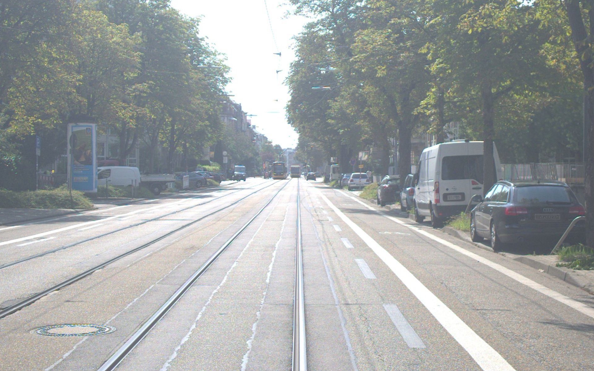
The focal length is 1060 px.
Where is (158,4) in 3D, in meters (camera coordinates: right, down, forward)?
(-9.42, -12.26, 72.58)

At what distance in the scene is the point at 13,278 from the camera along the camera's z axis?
577 inches

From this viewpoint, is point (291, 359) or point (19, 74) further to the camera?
point (19, 74)

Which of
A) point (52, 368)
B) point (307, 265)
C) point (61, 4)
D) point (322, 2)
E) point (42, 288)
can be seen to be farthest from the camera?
point (322, 2)

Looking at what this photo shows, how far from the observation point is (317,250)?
2012 centimetres

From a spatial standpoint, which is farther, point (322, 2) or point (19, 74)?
point (322, 2)

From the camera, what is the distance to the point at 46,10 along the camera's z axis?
38.4 metres

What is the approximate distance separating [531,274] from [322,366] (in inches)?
359

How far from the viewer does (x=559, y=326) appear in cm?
1077

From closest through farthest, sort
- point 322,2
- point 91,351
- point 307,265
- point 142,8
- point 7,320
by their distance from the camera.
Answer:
point 91,351, point 7,320, point 307,265, point 322,2, point 142,8

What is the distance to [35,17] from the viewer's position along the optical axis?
130 ft

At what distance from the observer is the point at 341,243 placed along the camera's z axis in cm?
2194

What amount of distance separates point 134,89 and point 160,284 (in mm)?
55729

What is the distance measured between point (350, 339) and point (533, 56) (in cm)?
1777

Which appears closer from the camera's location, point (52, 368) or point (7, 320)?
point (52, 368)

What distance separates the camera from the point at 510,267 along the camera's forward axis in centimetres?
1776

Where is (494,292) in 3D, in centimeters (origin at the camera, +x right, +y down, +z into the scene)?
(256, 138, 1386)

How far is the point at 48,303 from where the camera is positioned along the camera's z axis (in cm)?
1200

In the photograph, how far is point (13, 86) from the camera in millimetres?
40258

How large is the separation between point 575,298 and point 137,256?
7.99m

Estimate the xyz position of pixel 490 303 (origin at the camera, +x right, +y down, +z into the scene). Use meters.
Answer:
(2.29, 1.39, 12.57)

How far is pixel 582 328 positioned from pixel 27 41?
3299 centimetres

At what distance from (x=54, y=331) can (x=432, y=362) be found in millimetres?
3611
